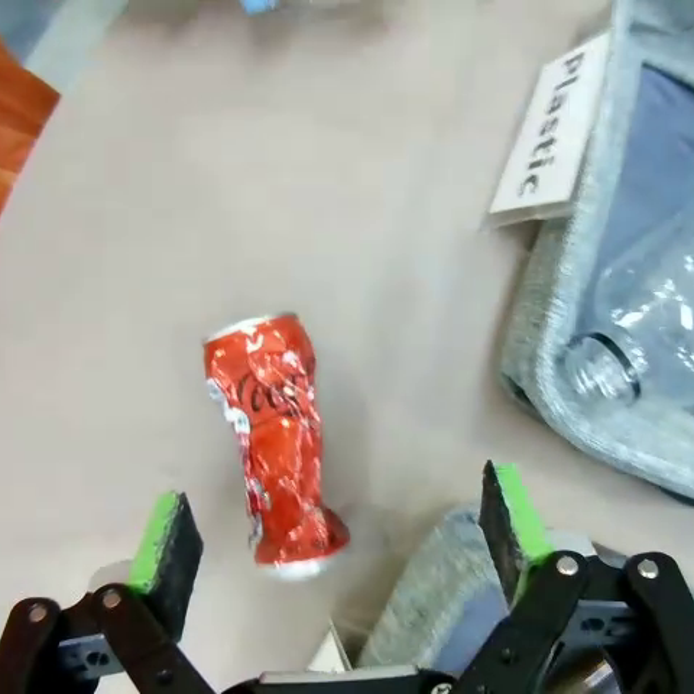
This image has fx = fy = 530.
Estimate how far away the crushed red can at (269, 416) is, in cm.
25.3
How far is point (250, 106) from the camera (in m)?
0.299
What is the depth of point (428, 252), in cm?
28.4
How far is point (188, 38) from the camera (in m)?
0.306
